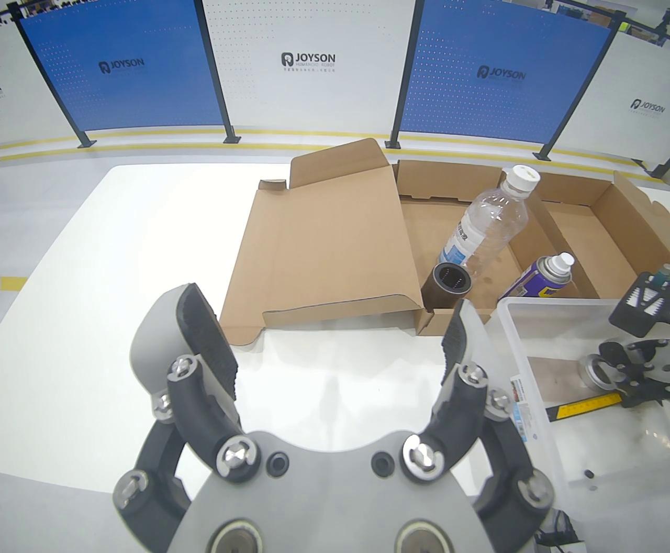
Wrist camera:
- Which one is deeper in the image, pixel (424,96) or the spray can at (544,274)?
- Pixel (424,96)
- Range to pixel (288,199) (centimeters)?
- 48.3 centimeters
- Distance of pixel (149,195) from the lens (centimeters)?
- 50.5 centimeters
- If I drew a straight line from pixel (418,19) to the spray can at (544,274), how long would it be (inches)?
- 89.5 inches
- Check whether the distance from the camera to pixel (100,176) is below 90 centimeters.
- No
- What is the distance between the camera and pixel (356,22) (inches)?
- 64.2 inches
